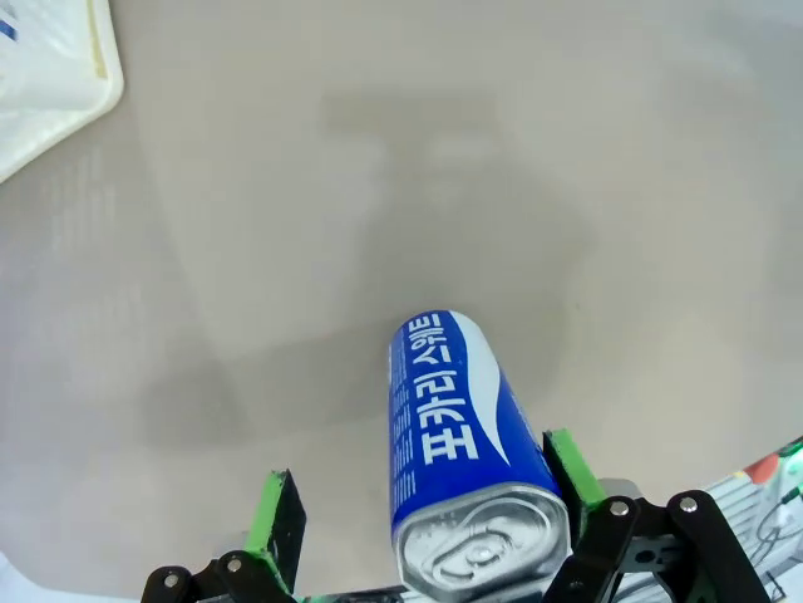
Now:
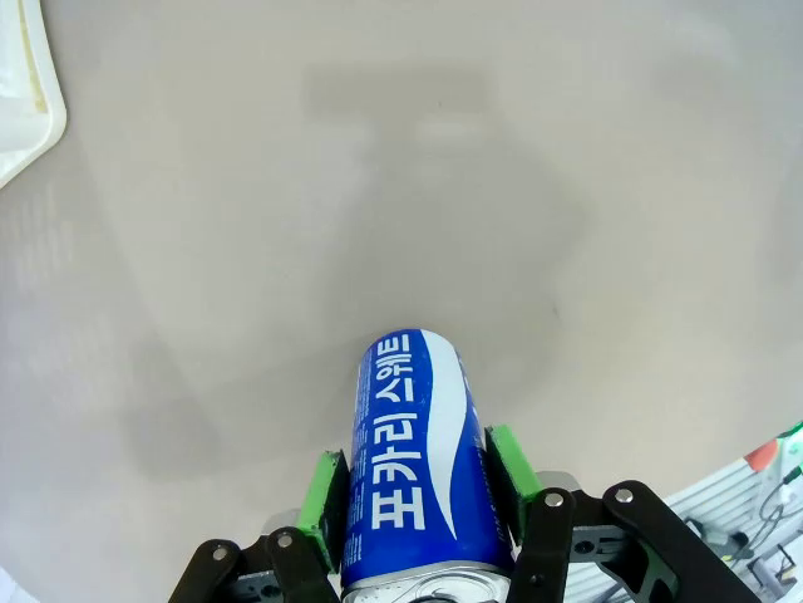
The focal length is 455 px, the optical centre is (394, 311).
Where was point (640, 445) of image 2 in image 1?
[646, 447]
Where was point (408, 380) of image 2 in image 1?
[443, 346]
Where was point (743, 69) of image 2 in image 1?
[753, 93]
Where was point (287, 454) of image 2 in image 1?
[308, 433]
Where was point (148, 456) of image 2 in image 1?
[167, 429]
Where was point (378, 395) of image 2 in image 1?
[415, 360]
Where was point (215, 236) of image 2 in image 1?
[260, 211]
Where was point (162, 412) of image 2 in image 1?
[187, 384]
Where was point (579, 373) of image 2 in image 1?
[592, 370]
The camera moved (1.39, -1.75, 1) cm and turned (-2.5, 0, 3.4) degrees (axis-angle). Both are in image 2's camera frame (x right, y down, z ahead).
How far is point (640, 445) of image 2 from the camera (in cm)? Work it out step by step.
Match in image 1: (646, 447)
Lens distortion: too large to triangulate
Depth by eye ≈ 26.1 cm
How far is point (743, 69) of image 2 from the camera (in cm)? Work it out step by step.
Match in image 1: (753, 93)
Lens distortion: too large to triangulate
Depth by eye ≈ 17.7 cm
